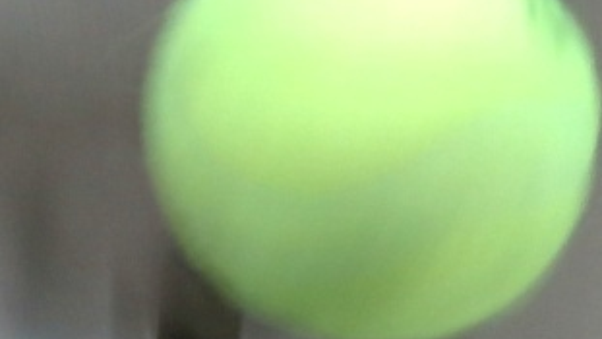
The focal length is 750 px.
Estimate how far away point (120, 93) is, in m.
0.136
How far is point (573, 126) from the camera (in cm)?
14.4
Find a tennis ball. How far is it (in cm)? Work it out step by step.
Location: (372, 101)
Edge pixels: (144, 123), (599, 123)
Apparent size = 599 - 144 = 455 px
Actual size ~ 8.8 cm
Depth = focal length * actual size / apparent size = 750 * 8.8 / 455 = 14.5 cm
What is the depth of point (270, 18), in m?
0.136
